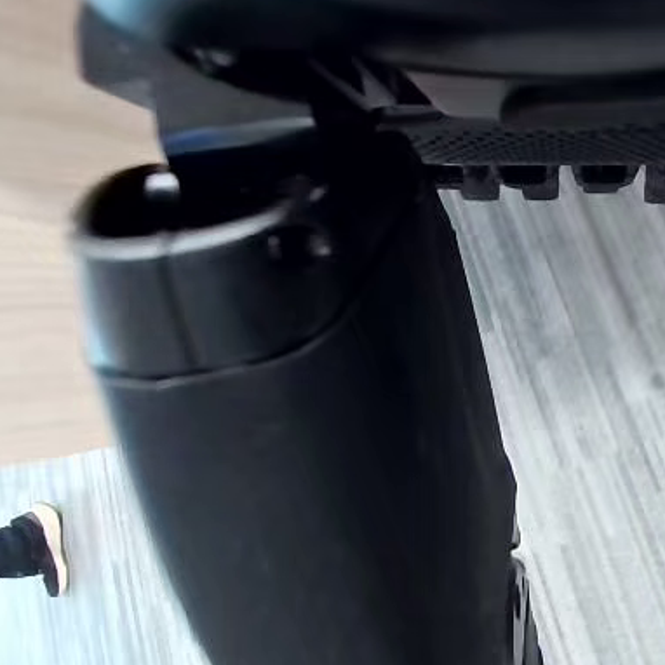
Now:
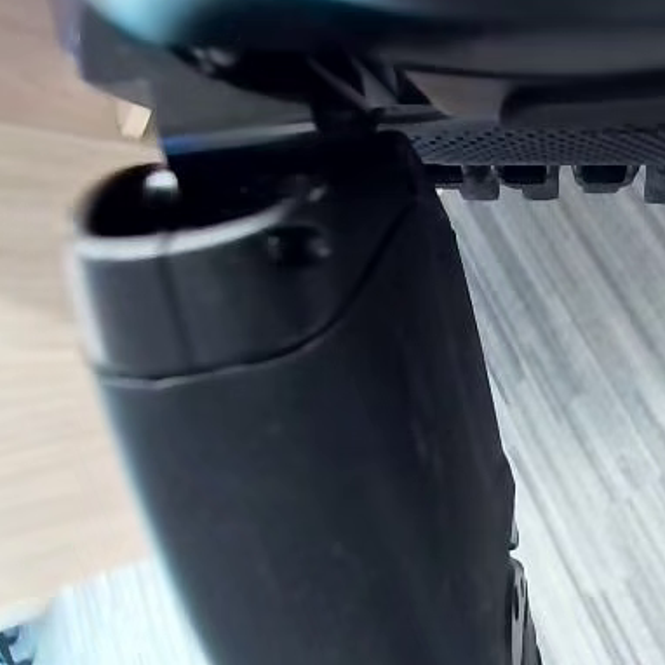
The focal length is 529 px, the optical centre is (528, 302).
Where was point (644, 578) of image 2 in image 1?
[581, 548]
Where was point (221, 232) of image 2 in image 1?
on the gripper
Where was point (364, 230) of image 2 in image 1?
on the gripper
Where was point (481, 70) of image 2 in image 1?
on the gripper
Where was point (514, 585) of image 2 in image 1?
on the gripper
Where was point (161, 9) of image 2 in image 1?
moved
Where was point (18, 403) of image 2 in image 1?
out of view
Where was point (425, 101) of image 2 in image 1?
on the gripper
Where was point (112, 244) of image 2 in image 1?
on the gripper
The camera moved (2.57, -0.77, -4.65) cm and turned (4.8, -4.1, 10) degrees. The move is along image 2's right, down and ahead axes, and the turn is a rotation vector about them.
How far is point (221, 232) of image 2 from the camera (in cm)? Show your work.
In image 1: it moves with the camera, so can't triangulate
Depth ≈ 4.6 cm
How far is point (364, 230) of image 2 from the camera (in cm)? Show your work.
In image 1: it moves with the camera, so can't triangulate
Depth ≈ 5.3 cm
